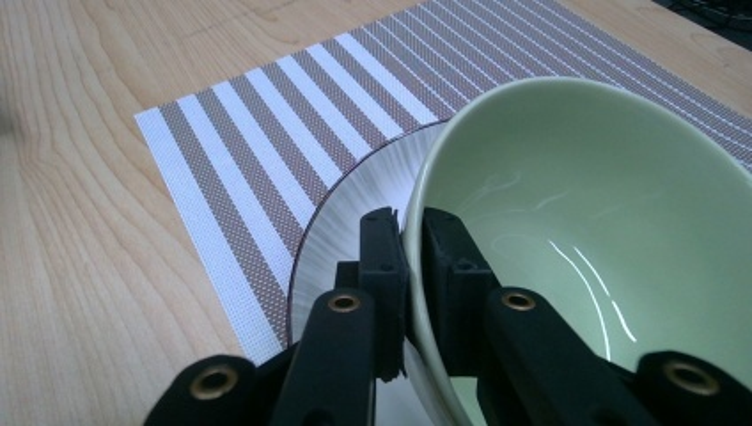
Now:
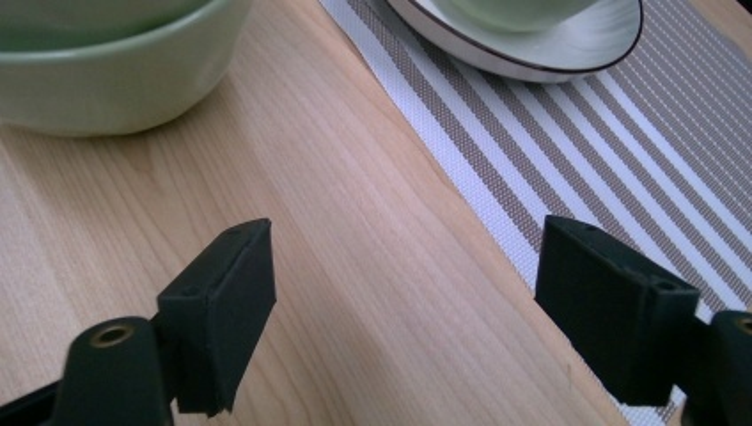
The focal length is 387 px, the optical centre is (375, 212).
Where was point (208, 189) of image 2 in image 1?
out of view
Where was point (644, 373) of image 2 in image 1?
on the gripper
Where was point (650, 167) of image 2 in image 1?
out of view
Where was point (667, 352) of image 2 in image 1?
on the gripper
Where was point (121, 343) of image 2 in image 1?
on the gripper
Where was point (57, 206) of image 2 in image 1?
out of view
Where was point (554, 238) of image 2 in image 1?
on the gripper
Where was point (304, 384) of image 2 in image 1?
out of view
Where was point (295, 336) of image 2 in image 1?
out of view
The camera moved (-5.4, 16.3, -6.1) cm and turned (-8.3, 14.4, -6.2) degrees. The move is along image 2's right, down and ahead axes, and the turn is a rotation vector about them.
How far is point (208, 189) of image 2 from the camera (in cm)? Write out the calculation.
Match in image 1: out of view, so can't triangulate
Depth by eye ~ 14.9 cm
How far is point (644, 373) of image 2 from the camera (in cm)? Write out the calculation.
Match in image 1: it moves with the camera, so can't triangulate
Depth by eye ~ 6.8 cm
